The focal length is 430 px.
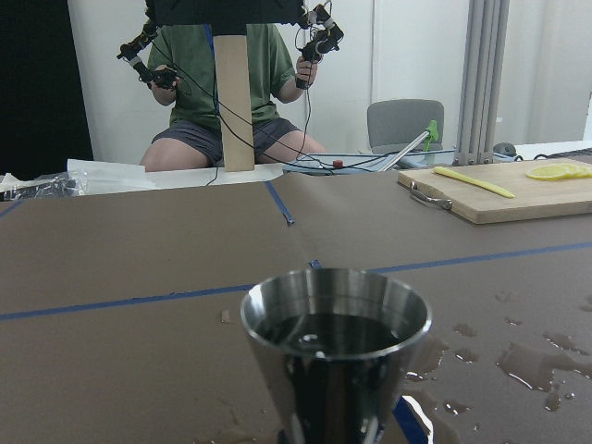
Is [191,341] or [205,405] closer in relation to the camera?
[205,405]

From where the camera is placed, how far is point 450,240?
0.472m

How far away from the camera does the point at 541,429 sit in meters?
0.221

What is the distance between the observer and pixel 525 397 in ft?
0.799

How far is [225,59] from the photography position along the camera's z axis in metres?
1.248

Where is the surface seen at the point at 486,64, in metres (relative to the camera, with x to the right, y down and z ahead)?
(0.327, -0.276, 0.740)

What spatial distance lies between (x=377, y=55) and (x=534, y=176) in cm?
222.1

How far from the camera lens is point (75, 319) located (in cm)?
34.3

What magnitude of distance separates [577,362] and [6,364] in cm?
37.5

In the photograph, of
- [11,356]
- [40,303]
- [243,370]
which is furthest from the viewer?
[40,303]

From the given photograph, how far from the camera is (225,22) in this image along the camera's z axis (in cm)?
121.4

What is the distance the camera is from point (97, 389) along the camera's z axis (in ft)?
0.862

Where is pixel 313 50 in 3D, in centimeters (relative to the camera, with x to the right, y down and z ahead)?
(5.4, -56.1, 138.7)

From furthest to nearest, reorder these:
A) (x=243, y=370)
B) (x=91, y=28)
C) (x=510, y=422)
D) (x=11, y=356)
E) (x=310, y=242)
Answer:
(x=91, y=28) → (x=310, y=242) → (x=11, y=356) → (x=243, y=370) → (x=510, y=422)

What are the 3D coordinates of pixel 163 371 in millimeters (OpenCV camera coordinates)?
(-86, 95, 277)

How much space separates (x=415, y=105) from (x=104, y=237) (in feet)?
7.164

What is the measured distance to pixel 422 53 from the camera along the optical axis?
2692 mm

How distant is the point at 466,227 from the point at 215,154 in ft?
4.159

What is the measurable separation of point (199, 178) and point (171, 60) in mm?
685

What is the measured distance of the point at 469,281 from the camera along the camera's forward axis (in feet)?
1.245

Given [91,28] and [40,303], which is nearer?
[40,303]

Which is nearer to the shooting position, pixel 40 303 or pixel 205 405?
pixel 205 405

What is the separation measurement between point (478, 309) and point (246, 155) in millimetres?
1079
